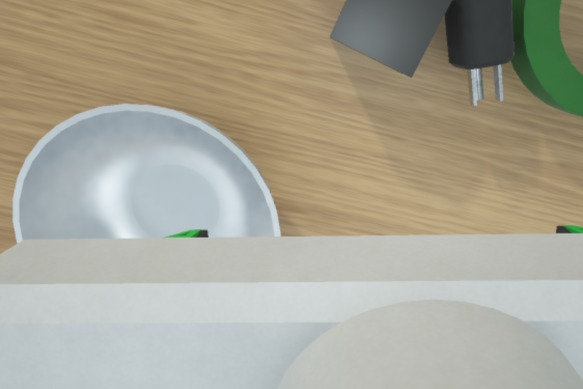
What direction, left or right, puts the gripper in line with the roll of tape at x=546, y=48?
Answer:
Right
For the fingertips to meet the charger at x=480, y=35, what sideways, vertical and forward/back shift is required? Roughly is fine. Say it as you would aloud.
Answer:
Right: two inches, up: two inches, forward: three inches
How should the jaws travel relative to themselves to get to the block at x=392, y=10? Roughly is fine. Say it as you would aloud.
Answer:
Right: zero inches, up: three inches, forward: three inches
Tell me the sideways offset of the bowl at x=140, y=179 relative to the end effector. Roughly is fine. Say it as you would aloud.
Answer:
Left: five inches
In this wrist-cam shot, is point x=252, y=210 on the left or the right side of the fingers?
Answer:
Left
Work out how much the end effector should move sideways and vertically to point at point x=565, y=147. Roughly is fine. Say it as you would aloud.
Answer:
Right: five inches, up: zero inches
